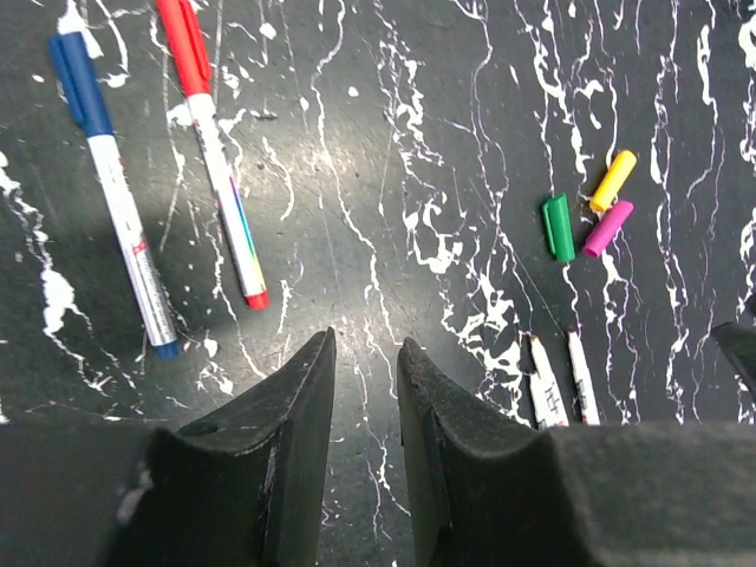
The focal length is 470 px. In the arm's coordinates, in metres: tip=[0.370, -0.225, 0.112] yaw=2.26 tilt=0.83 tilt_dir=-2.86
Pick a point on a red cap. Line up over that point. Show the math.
Red cap: pixel (180, 41)
Spot straight below the gripper: (291, 301)
Gap right in the image ≈ -0.049 m
Gap up in the image ≈ 0.117 m
Image right, in the arm's axes = (cos(yaw), sin(yaw)) = (cos(2.26), sin(2.26)) = (-0.636, 0.772)
Image up, in the arm's axes = (-sin(yaw), cos(yaw)) = (-0.772, -0.636)
Move = gap right · image right + gap up · image up = -0.049 · (-0.636, 0.772) + 0.117 · (-0.772, -0.636) = (-0.059, -0.112) m
Goal = tip + move = (0.370, -0.225) + (-0.059, -0.112) = (0.311, -0.337) m
Length of the move = √((-0.059)² + (-0.112)²) = 0.127 m
Lined up before the move (within 0.02 m)? 0.127 ≥ 0.02, so no
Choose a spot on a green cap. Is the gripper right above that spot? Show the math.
Green cap: pixel (555, 209)
Spot straight below the gripper: (291, 301)
Gap right in the image ≈ 0.161 m
Gap up in the image ≈ 0.050 m
Image right, in the arm's axes = (cos(yaw), sin(yaw)) = (cos(2.26), sin(2.26)) = (-0.636, 0.772)
Image up, in the arm's axes = (-sin(yaw), cos(yaw)) = (-0.772, -0.636)
Move = gap right · image right + gap up · image up = 0.161 · (-0.636, 0.772) + 0.050 · (-0.772, -0.636) = (-0.141, 0.092) m
Goal = tip + move = (0.370, -0.225) + (-0.141, 0.092) = (0.229, -0.133) m
Length of the move = √((-0.141)² + 0.092²) = 0.168 m
Lined up (within 0.02 m)? 0.168 ≥ 0.02, so no
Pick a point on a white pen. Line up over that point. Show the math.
White pen: pixel (588, 410)
Spot straight below the gripper: (291, 301)
Gap right in the image ≈ 0.204 m
Gap up in the image ≈ -0.086 m
Image right, in the arm's axes = (cos(yaw), sin(yaw)) = (cos(2.26), sin(2.26)) = (-0.636, 0.772)
Image up, in the arm's axes = (-sin(yaw), cos(yaw)) = (-0.772, -0.636)
Move = gap right · image right + gap up · image up = 0.204 · (-0.636, 0.772) + (-0.086) · (-0.772, -0.636) = (-0.063, 0.212) m
Goal = tip + move = (0.370, -0.225) + (-0.063, 0.212) = (0.307, -0.013) m
Length of the move = √((-0.063)² + 0.212²) = 0.221 m
Lined up before the move (within 0.02 m)? 0.221 ≥ 0.02, so no
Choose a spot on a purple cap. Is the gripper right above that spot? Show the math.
Purple cap: pixel (610, 225)
Spot straight below the gripper: (291, 301)
Gap right in the image ≈ 0.205 m
Gap up in the image ≈ 0.041 m
Image right, in the arm's axes = (cos(yaw), sin(yaw)) = (cos(2.26), sin(2.26)) = (-0.636, 0.772)
Image up, in the arm's axes = (-sin(yaw), cos(yaw)) = (-0.772, -0.636)
Move = gap right · image right + gap up · image up = 0.205 · (-0.636, 0.772) + 0.041 · (-0.772, -0.636) = (-0.162, 0.132) m
Goal = tip + move = (0.370, -0.225) + (-0.162, 0.132) = (0.208, -0.093) m
Length of the move = √((-0.162)² + 0.132²) = 0.209 m
Lined up (within 0.02 m)? 0.209 ≥ 0.02, so no
